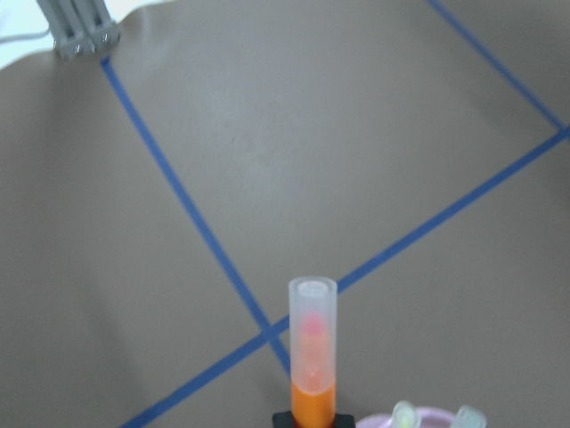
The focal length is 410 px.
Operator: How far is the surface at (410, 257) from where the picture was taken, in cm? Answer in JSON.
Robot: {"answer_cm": 39.7}
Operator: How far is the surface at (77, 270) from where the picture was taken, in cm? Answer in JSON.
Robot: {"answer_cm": 37.5}
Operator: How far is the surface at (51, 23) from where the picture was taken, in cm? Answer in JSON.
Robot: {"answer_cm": 42.3}
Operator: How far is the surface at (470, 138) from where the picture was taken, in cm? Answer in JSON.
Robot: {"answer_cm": 45.7}
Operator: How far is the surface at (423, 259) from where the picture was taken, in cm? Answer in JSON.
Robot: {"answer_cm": 39.6}
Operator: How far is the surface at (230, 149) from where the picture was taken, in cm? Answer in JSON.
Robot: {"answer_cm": 43.6}
